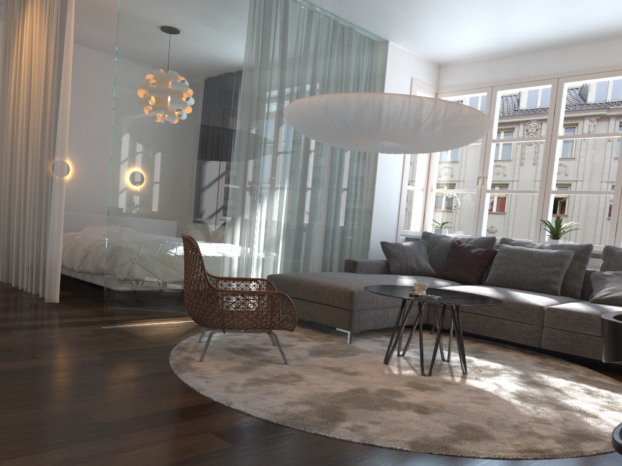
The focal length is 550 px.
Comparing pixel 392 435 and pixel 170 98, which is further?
pixel 170 98

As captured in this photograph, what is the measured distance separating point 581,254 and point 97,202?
5.62 meters

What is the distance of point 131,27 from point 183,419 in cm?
282

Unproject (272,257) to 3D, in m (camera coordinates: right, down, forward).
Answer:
(-0.34, 0.22, 4.90)

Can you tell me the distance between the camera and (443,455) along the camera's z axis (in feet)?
6.73

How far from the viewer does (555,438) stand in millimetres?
2316

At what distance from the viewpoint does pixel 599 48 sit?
17.3 feet

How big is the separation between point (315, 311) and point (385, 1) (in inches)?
107

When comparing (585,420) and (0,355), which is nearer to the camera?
(585,420)

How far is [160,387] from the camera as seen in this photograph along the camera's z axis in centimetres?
259

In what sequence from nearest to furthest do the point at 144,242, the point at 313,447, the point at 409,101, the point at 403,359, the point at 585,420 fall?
the point at 313,447
the point at 585,420
the point at 409,101
the point at 403,359
the point at 144,242

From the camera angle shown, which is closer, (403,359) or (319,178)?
(403,359)

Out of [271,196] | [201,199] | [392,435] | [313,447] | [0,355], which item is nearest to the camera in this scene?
[313,447]

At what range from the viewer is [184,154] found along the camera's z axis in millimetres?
4221

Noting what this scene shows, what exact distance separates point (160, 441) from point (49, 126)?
3.46 m

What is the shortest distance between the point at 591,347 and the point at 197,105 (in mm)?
3314

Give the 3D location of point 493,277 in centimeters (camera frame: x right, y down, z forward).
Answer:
(162, 39, 489)

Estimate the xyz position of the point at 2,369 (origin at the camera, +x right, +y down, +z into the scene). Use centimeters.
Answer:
(-152, 67, 267)

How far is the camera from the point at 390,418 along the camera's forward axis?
94.1 inches

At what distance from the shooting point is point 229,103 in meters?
4.48

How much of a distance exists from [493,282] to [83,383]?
11.7ft

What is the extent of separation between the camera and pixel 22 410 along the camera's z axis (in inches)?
84.9

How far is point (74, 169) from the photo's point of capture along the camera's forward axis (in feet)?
22.6
